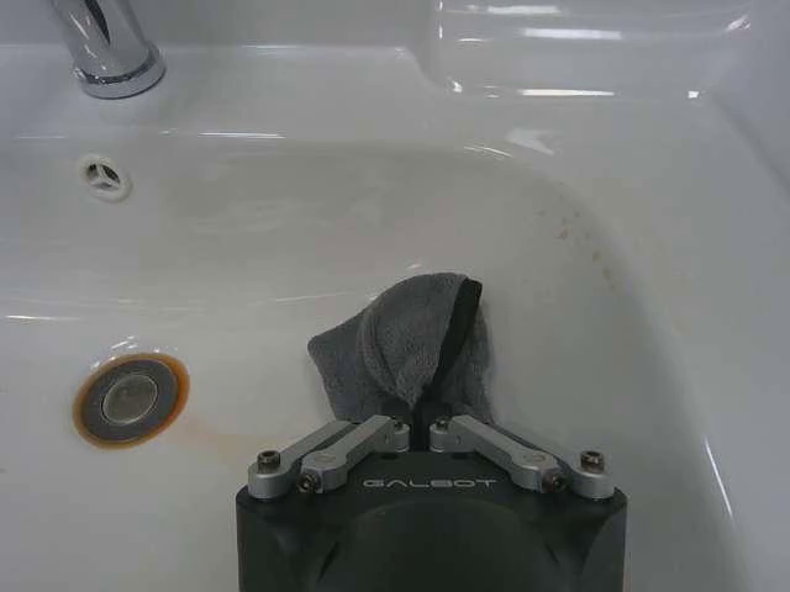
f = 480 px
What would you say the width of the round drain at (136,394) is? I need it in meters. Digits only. 0.07
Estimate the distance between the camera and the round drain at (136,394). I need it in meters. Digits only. 0.30
